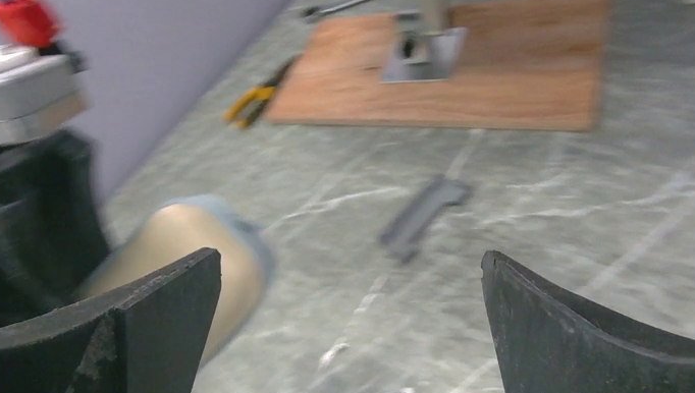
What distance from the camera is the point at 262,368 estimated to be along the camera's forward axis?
45.2 cm

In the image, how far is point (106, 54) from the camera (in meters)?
0.695

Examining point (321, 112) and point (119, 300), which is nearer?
point (119, 300)

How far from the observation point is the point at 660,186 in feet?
1.277

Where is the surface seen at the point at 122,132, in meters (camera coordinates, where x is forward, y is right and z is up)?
(0.753, -0.374, 0.106)

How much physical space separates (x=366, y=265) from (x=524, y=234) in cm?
16.3

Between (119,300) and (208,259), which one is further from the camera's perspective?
(208,259)

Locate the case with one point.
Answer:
(182,250)

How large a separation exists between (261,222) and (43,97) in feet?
1.297

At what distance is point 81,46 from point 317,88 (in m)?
0.355

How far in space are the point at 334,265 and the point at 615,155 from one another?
0.307 metres

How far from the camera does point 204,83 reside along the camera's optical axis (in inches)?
32.58

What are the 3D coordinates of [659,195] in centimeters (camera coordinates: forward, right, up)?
(38.5, 28.3, 0.1)

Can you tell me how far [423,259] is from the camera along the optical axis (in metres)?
0.446

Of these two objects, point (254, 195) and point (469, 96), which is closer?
point (469, 96)

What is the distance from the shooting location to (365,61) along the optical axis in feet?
2.087

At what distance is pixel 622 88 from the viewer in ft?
1.509

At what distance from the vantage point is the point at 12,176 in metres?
0.206
